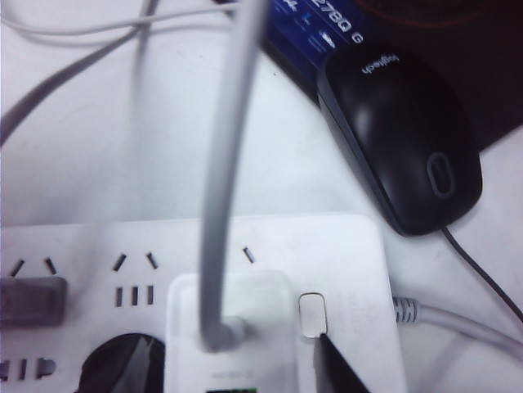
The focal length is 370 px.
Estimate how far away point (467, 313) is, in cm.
19.7
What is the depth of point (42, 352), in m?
0.149
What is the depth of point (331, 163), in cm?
21.8
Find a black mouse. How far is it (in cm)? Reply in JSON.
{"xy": [395, 115], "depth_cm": 17.8}
